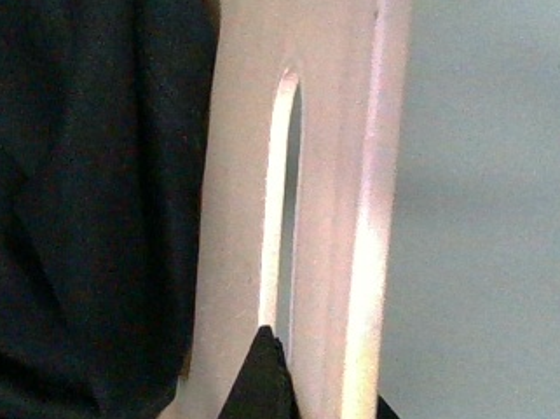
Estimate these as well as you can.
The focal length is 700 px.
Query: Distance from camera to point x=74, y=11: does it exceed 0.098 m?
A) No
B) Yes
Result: B)
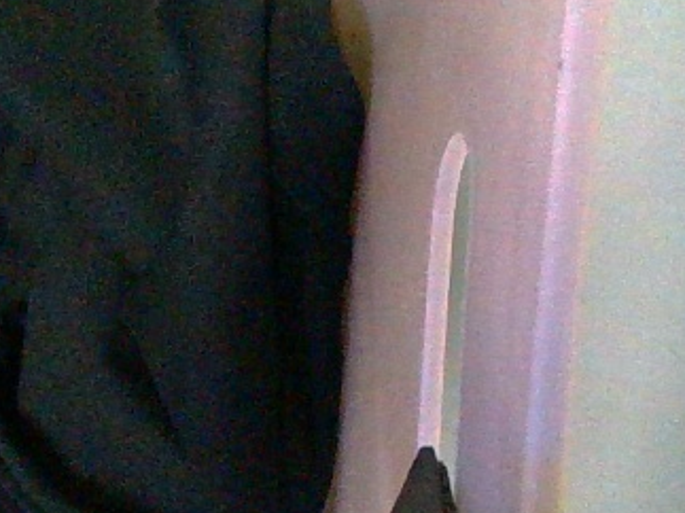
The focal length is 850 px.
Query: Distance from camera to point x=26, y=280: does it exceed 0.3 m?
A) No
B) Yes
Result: A)
